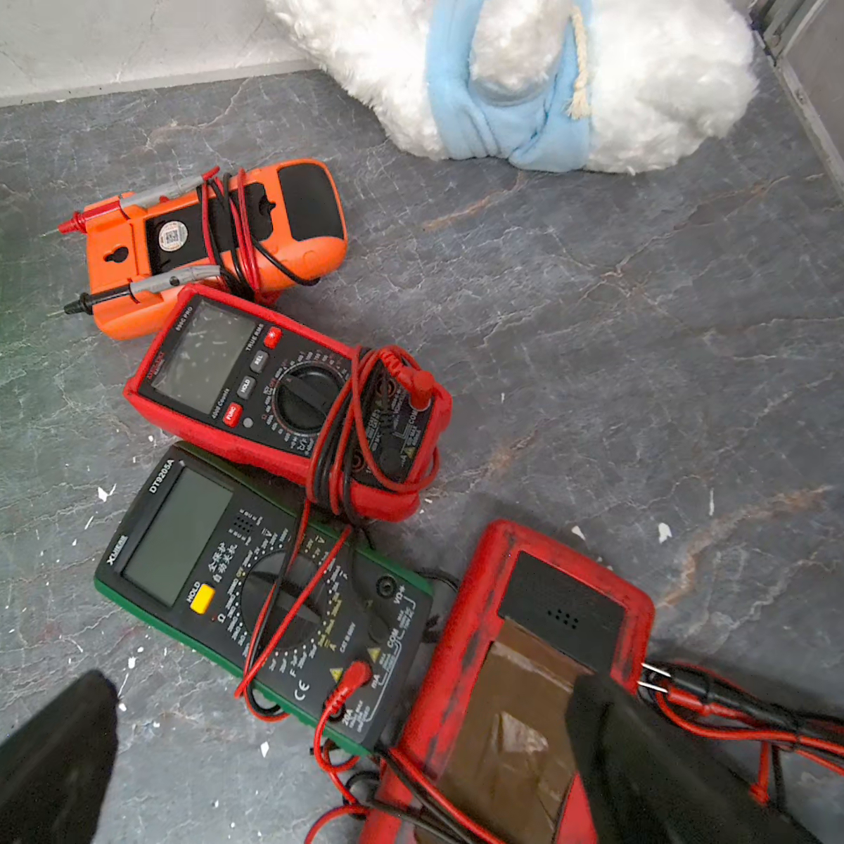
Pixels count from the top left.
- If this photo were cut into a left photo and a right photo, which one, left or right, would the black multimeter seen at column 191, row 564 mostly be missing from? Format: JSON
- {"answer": "right"}
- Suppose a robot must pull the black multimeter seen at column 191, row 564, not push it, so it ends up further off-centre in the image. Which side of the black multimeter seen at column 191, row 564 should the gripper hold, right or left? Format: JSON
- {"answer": "left"}
